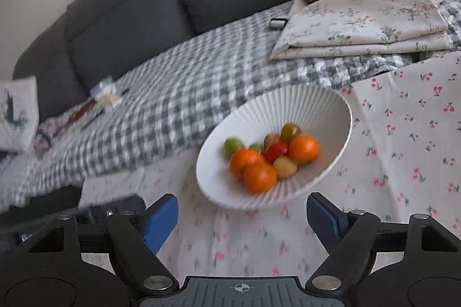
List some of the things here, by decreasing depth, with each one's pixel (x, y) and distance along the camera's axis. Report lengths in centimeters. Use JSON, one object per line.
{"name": "green fruit", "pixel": [231, 145], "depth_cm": 39.2}
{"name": "green fruit", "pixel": [271, 138], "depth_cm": 38.2}
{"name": "white fluted bowl", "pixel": [323, 113], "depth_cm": 37.3}
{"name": "green fruit", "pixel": [289, 131], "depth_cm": 37.0}
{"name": "red fruit", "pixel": [276, 149], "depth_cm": 35.2}
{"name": "orange fruit", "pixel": [243, 158], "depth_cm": 34.4}
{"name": "green fruit", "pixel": [285, 167], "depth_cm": 32.2}
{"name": "orange fruit", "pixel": [304, 149], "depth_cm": 31.6}
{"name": "orange fruit", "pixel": [260, 177], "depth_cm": 30.7}

